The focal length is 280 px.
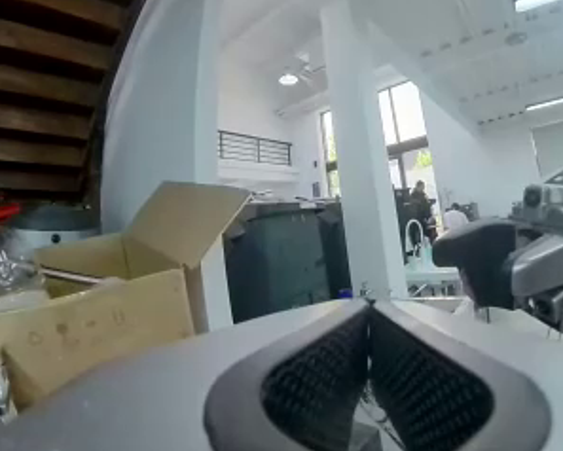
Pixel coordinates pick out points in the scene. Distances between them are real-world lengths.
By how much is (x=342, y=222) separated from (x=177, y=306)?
1.28m

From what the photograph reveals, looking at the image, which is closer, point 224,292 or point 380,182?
point 224,292

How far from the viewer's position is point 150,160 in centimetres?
141.2

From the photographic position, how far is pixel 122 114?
1.95 m

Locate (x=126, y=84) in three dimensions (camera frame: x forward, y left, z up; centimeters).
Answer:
(195.4, 120.8, 97.1)

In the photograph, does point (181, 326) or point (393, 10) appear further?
point (393, 10)

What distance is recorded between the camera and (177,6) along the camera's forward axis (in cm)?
129.3

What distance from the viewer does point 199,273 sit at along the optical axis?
1.05 metres

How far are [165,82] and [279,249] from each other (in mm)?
960

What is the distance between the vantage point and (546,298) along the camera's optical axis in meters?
0.19

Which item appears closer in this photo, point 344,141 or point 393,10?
point 344,141

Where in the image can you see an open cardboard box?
[76,315]

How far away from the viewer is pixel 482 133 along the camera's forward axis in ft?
13.51

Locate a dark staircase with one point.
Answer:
[19,40]

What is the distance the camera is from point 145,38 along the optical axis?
168.3cm

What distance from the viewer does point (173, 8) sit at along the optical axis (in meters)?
1.33

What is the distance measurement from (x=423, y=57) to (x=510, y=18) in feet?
3.79

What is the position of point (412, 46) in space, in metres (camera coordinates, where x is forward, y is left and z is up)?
(2.395, -1.306, 1.879)

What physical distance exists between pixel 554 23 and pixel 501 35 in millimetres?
643
